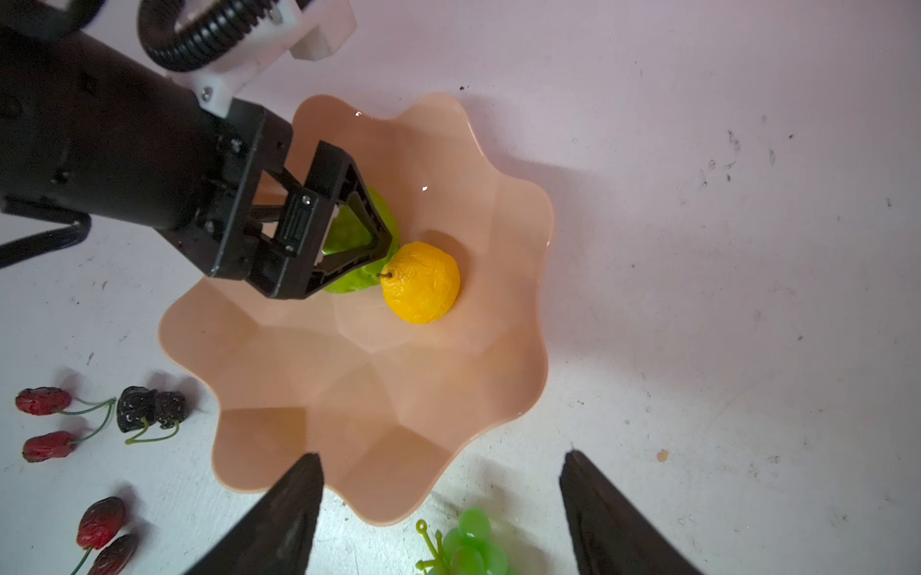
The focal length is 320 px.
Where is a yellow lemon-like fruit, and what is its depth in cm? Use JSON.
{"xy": [420, 278], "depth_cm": 20.2}
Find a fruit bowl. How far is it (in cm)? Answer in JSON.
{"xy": [327, 378], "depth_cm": 23.6}
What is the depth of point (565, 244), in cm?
24.7
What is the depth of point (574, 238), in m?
0.25
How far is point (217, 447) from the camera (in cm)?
18.9
